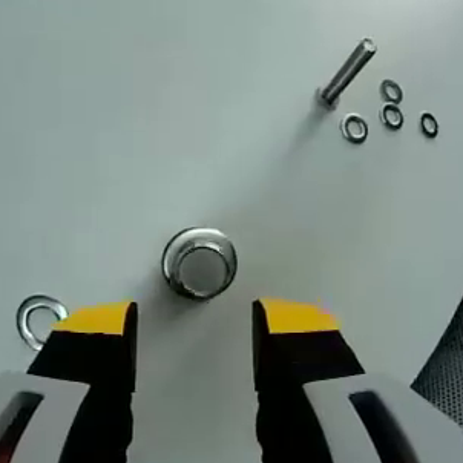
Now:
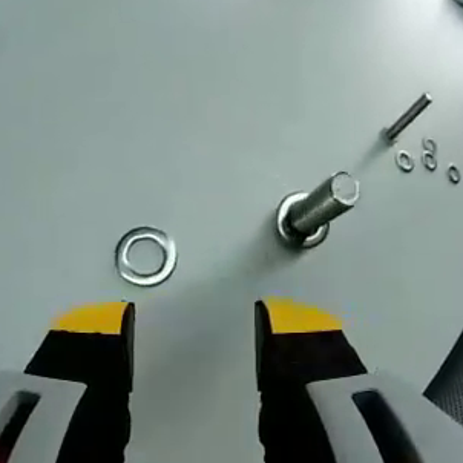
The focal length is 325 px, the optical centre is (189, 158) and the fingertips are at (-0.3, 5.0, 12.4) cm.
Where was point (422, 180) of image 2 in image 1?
[384, 143]
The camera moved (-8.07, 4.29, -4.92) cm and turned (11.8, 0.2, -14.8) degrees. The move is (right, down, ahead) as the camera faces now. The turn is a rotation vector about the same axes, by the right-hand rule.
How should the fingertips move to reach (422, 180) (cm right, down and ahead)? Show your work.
Same point in image 1: (384, 143)
Lens distortion: noticeable, but triangulation still works here
Without the rotation = (384, 143) rotated by (-11.8, -0.2, 14.8) degrees = (376, 262)
Disparity in y = 262 - 180 = 82 px
Pixels from centre = 262 - 158 = 104 px
Depth = (focal length × move down - pixels from centre × move ahead) / disparity = (325 × 4.29 - 104 × (-4.92)) / 82 = (1394.25 - (-511.68)) / 82 = 1905.93 / 82 = 23.2 cm
Right of the camera ≈ 20.5 cm
Down from the camera ≈ 1.9 cm
From the fingertips = (right, down, depth) - fingertips = (20.5, 1.9, 23.2) - (-0.3, 5.0, 12.4) = (20.8, -3.1, 10.8) cm
Between the fingers? no
